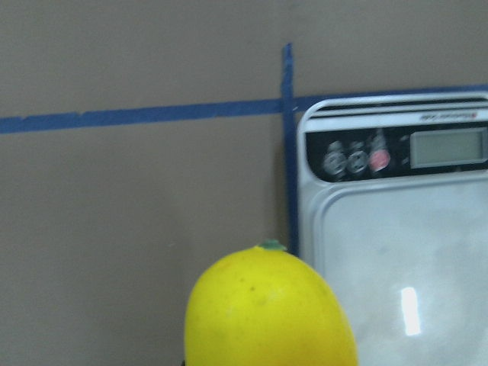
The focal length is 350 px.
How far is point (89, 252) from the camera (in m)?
0.247
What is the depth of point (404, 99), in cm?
24.5
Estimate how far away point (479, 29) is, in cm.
26.8
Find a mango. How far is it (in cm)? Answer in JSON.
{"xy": [268, 313], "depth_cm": 12.3}
